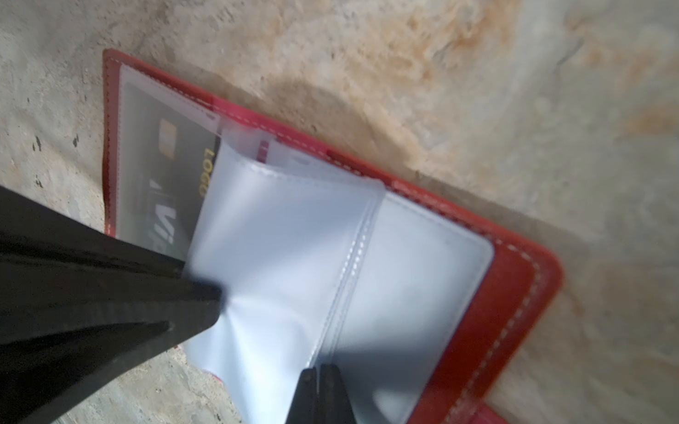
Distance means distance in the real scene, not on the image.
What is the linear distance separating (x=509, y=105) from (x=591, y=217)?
0.026m

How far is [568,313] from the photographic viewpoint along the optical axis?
0.228ft

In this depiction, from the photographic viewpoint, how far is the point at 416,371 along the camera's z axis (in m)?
0.086

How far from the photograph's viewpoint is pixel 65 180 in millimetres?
166

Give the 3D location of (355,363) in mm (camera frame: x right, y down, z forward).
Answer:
(4, 41, 91)

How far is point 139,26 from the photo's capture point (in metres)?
0.113

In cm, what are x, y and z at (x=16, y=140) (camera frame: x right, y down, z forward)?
(-21.0, -4.4, 18.7)

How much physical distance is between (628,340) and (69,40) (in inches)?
8.73

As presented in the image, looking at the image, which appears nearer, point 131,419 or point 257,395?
point 257,395

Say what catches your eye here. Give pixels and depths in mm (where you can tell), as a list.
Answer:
- loose clear sleeve leaf [275, 255]
- black credit card [160, 178]: 123 mm

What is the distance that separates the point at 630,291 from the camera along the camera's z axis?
64mm

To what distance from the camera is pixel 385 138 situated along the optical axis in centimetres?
8.0

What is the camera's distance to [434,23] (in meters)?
0.070

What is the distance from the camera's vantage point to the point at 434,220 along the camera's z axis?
7.7 centimetres

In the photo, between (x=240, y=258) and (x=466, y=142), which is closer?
(x=466, y=142)

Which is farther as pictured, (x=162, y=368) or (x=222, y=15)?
(x=162, y=368)

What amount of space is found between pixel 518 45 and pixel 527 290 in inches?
1.91

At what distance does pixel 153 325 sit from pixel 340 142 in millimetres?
76
